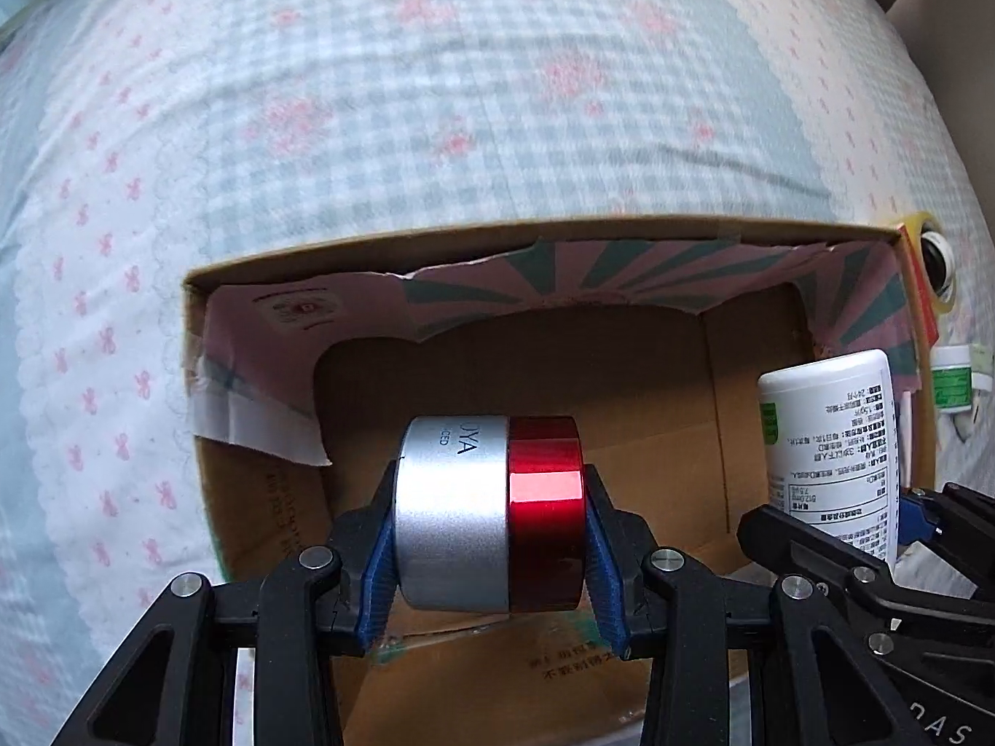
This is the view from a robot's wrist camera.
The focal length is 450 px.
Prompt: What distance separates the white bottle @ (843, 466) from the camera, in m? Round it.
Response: Estimated at 0.12 meters.

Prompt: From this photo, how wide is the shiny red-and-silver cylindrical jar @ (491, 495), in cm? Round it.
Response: Probably around 4 centimeters.

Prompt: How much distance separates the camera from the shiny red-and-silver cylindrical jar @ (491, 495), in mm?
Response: I'd estimate 94 millimeters.

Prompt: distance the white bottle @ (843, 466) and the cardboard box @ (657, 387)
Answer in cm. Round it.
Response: Roughly 11 centimeters.

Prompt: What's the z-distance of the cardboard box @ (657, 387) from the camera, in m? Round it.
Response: Maybe 0.22 meters.

